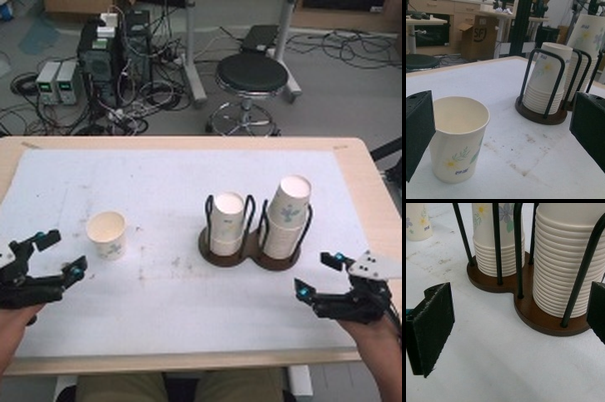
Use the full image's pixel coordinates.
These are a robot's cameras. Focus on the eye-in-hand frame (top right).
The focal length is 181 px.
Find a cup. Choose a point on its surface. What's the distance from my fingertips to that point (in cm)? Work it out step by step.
Where the fingertips would meet: at (501, 111), depth ≈ 11.4 cm
Cup: at (460, 137), depth ≈ 16.9 cm
Forward = object depth - fingertip depth = 16.9 - 11.4 = 5.5 cm
Right of the fingertips ≈ -3.4 cm
Down from the fingertips ≈ 2.8 cm
Straight-line distance = sqrt(forward^2 + right^2 + down^2) = sqrt(5.5^2 + (-3.4)^2 + 2.8^2) = 7.0 cm
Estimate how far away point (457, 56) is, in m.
2.902
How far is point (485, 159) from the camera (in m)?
0.246
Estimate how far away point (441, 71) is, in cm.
51.2
